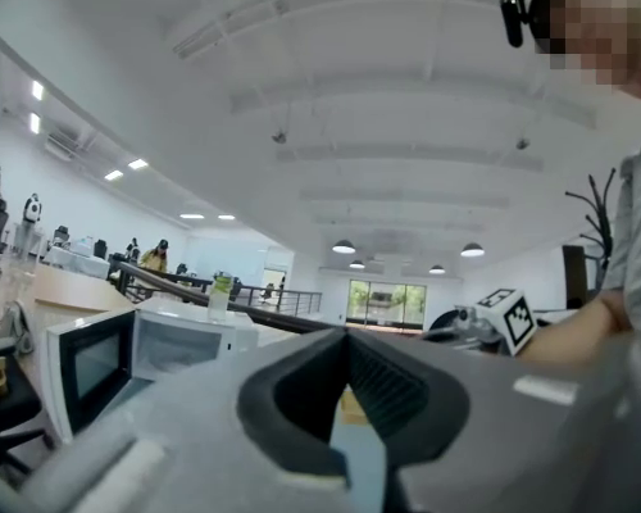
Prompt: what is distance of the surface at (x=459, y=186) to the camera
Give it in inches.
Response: 141.4 inches

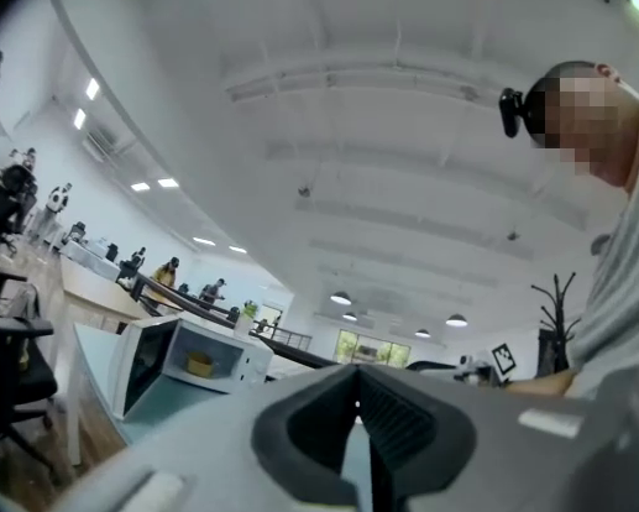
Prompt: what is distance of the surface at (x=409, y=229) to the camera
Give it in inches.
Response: 137.9 inches

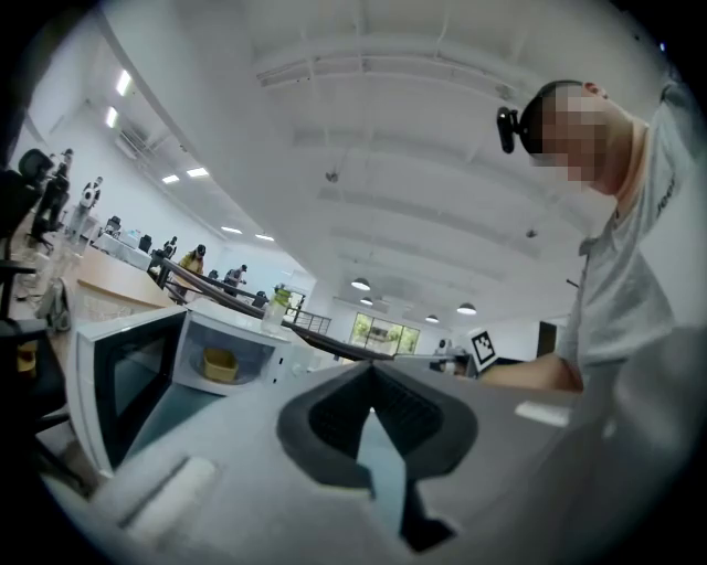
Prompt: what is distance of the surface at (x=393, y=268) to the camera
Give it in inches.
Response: 235.6 inches

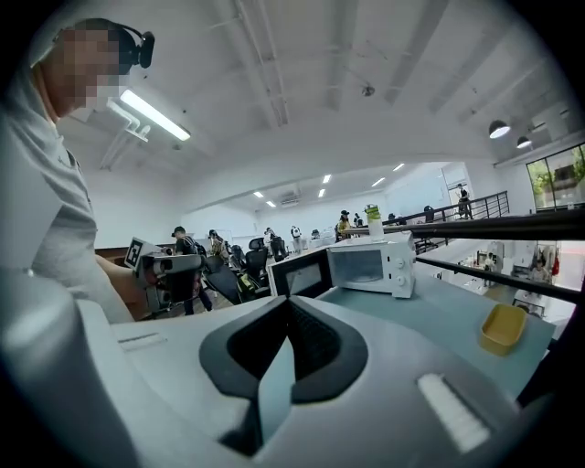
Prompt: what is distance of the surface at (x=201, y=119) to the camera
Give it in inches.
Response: 71.2 inches

